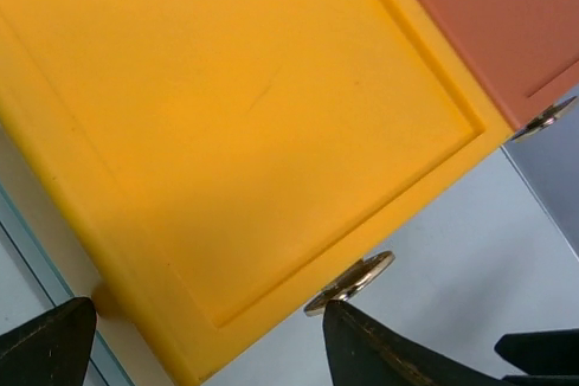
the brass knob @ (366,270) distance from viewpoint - 0.172 meters
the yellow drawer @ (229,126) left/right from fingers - right by 0.006 meters
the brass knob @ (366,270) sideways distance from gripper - right by 0.058 meters
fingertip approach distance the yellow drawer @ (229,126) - 0.037 meters
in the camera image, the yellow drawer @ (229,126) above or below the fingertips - above
